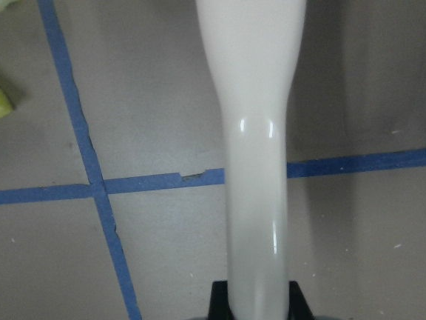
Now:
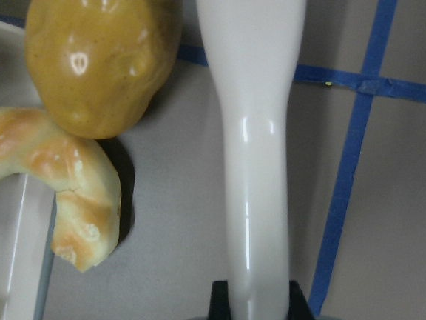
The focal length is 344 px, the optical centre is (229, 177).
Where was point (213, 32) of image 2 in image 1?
moved
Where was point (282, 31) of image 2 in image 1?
moved
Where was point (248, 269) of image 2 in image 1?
moved
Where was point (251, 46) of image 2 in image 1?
moved
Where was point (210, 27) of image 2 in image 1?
moved
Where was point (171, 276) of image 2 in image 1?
out of view
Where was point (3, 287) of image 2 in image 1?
out of view
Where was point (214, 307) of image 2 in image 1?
on the gripper
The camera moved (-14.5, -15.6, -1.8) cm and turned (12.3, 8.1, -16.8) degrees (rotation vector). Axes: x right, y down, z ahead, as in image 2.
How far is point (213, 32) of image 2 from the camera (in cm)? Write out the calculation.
Same point in image 1: it moved, so can't triangulate
Depth by eye ≈ 11.7 cm
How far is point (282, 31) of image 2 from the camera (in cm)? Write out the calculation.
Same point in image 1: it moved, so can't triangulate
Depth by eye ≈ 11.8 cm
